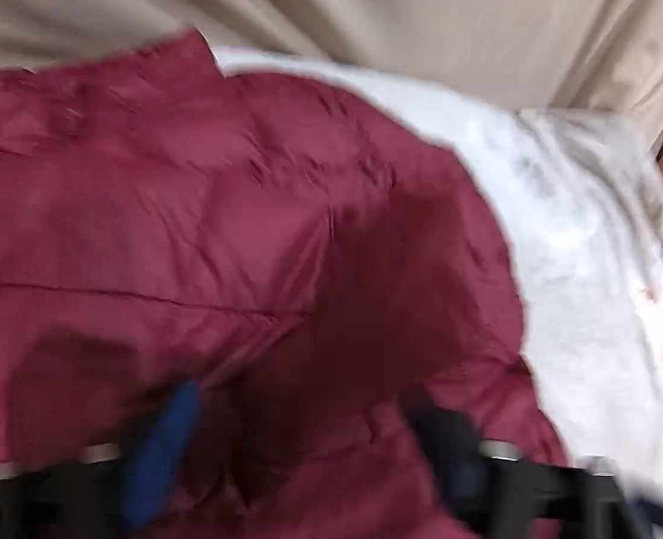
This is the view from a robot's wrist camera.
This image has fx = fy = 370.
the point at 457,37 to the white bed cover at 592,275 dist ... 0.28 m
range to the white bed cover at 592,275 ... 0.21 m
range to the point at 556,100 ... 0.44 m
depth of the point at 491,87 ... 0.40 m
